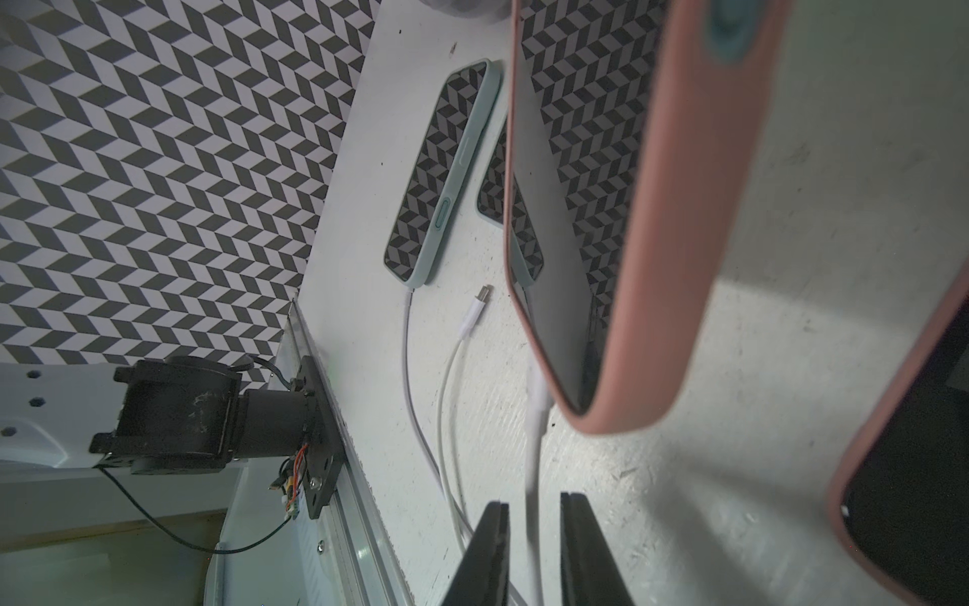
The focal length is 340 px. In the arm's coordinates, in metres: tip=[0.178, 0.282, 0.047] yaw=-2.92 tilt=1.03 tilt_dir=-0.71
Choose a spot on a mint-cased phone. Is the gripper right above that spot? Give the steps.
Mint-cased phone: pixel (446, 173)
Going straight down, the gripper lands at: (597, 487)
Error right in the image ≈ -0.093 m
Error up in the image ≈ 0.172 m
Image right, in the arm's axes = (cos(yaw), sin(yaw)) = (cos(-2.92), sin(-2.92)) = (-0.976, -0.220)
Image up, in the arm's axes = (-sin(yaw), cos(yaw)) = (0.220, -0.976)
Move = error right × image right + error up × image up = -0.093 × (-0.976, -0.220) + 0.172 × (0.220, -0.976) = (0.129, -0.147) m
Target = tip + move = (0.178, 0.282) + (0.129, -0.147) = (0.307, 0.135) m
Length of the move = √(0.129² + (-0.147)²) = 0.196 m
Lined up (within 0.02 m)? 0.196 ≥ 0.02, so no
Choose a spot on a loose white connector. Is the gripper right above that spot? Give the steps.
Loose white connector: pixel (479, 299)
Going straight down, the gripper lands at: (597, 487)
Error right in the image ≈ -0.064 m
Error up in the image ≈ 0.082 m
Image right, in the arm's axes = (cos(yaw), sin(yaw)) = (cos(-2.92), sin(-2.92)) = (-0.976, -0.220)
Image up, in the arm's axes = (-sin(yaw), cos(yaw)) = (0.220, -0.976)
Move = error right × image right + error up × image up = -0.064 × (-0.976, -0.220) + 0.082 × (0.220, -0.976) = (0.081, -0.066) m
Target = tip + move = (0.178, 0.282) + (0.081, -0.066) = (0.259, 0.216) m
Length of the move = √(0.081² + (-0.066)²) = 0.104 m
Lined up (within 0.02 m)? 0.104 ≥ 0.02, so no
